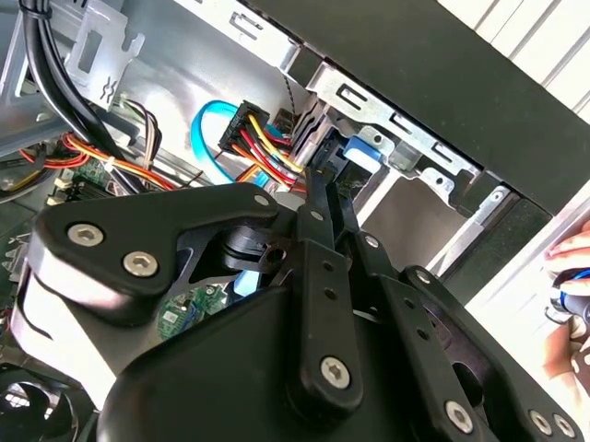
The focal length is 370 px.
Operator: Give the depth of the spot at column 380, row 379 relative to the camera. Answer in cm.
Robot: The spot at column 380, row 379 has a depth from the camera of 7.5 centimetres.
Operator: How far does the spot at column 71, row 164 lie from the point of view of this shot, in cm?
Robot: Measured from the camera, the spot at column 71, row 164 is 27.8 centimetres away.
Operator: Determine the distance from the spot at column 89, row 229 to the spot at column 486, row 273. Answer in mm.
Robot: The real-world distance between the spot at column 89, row 229 and the spot at column 486, row 273 is approximately 166 millimetres.
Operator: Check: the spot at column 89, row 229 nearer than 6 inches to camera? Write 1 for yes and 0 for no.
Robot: 1
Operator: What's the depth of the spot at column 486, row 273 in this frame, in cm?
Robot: The camera is separated from the spot at column 486, row 273 by 17.1 centimetres.
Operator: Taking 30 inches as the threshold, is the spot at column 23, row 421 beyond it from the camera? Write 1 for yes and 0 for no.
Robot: 0
